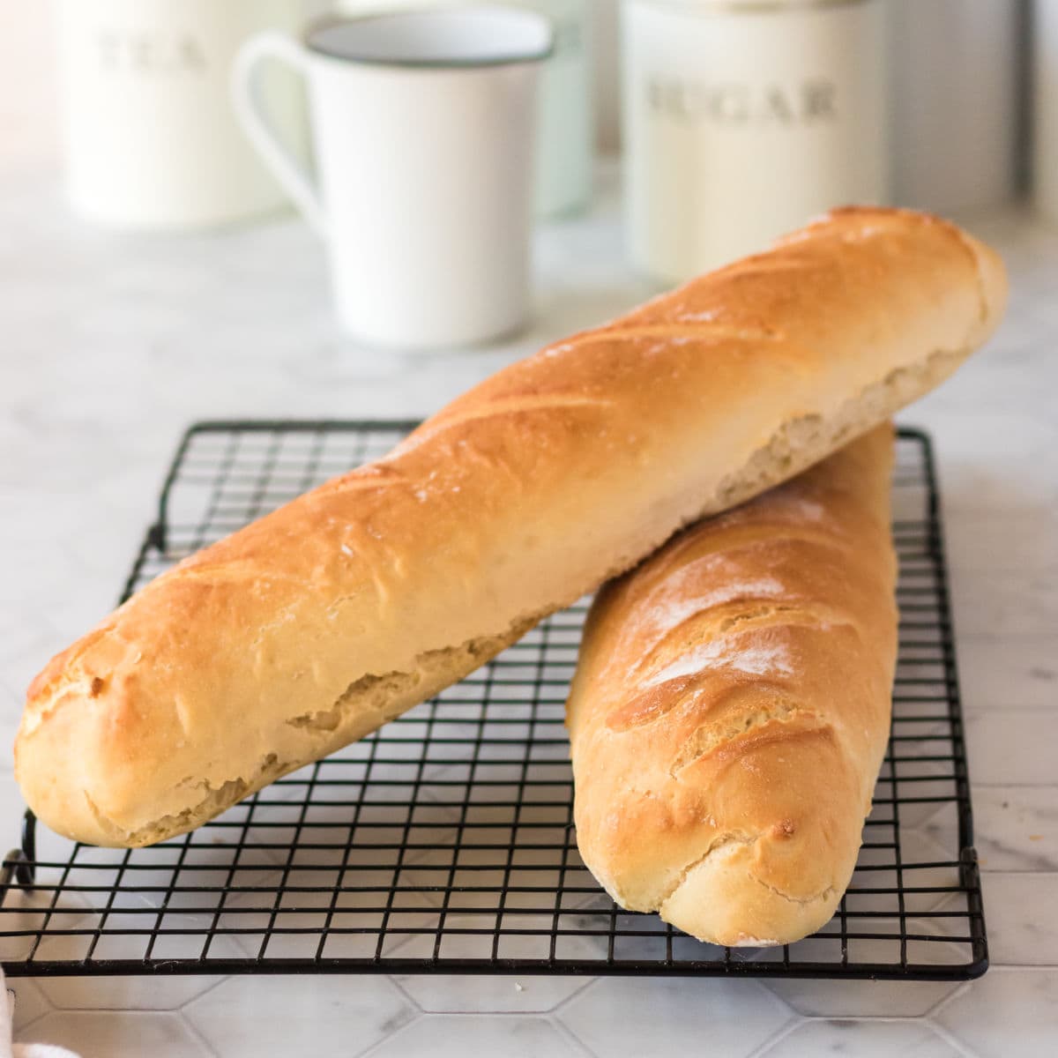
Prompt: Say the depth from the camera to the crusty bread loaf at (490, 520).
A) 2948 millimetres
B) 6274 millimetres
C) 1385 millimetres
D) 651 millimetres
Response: D) 651 millimetres

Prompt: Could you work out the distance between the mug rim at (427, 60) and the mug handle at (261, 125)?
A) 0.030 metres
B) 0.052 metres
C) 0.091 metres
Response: C) 0.091 metres

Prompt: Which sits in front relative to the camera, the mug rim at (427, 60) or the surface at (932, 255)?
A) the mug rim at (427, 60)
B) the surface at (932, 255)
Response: B) the surface at (932, 255)

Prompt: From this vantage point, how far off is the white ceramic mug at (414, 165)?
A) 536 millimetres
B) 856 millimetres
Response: B) 856 millimetres

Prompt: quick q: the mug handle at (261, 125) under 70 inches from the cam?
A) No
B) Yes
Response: B) Yes

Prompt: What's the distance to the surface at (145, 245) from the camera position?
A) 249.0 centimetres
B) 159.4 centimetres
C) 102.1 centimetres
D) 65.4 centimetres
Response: C) 102.1 centimetres

